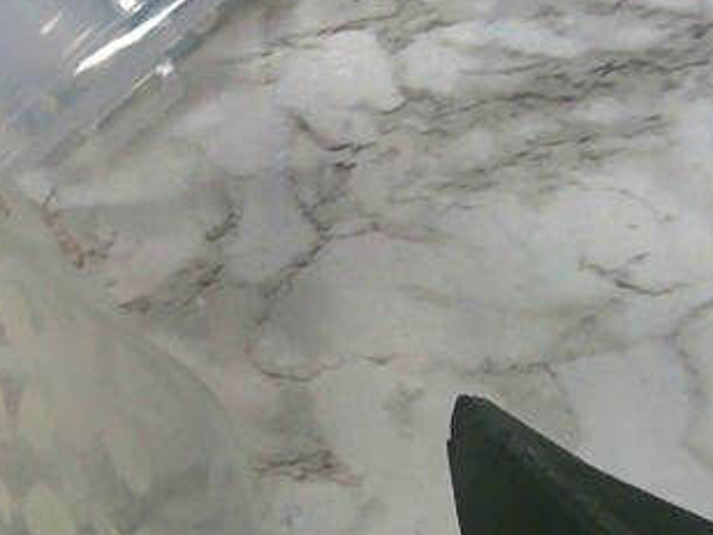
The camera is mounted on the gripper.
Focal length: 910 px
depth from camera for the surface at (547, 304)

approx. 31.9 cm

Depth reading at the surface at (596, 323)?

approx. 31.6 cm

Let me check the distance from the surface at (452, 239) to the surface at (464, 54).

approx. 6.2 cm

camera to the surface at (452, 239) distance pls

approx. 32.3 cm

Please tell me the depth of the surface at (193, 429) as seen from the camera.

approx. 35.3 cm

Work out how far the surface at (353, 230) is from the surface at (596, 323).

approx. 8.9 cm

